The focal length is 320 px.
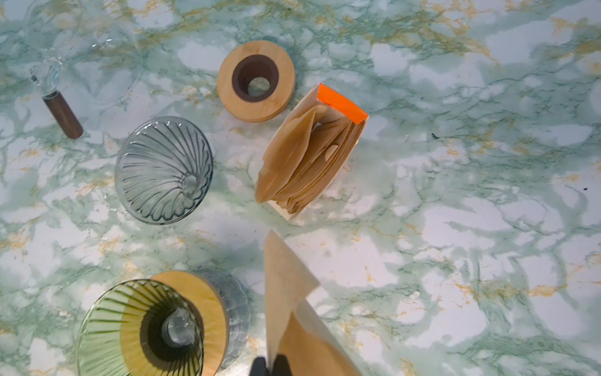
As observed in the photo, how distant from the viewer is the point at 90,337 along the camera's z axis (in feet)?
0.751

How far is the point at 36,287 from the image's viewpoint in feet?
1.297

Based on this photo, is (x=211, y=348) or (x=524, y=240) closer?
(x=211, y=348)

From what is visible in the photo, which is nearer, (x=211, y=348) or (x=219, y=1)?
(x=211, y=348)

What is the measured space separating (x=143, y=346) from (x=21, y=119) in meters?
0.402

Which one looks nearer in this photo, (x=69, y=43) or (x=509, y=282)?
(x=509, y=282)

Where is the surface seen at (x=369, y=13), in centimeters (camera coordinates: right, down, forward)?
(8.6, -21.2, 43.2)

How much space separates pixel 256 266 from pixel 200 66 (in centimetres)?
26.8

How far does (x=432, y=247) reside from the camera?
37.5 centimetres

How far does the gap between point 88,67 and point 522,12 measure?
582 mm

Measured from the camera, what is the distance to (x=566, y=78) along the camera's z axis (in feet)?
1.311

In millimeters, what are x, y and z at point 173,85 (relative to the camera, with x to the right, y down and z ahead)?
(-178, -134, 435)

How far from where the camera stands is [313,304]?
1.219 ft

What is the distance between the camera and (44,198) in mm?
418

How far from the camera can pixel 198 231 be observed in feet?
1.298

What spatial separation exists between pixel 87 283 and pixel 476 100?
52.6cm

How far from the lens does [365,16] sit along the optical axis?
431 mm

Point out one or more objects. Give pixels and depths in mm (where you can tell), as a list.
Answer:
- brown handle (63, 109): 363 mm
- wooden ring (256, 81)
- dripper (138, 359): 266 mm
- tan paper coffee filter (318, 359)
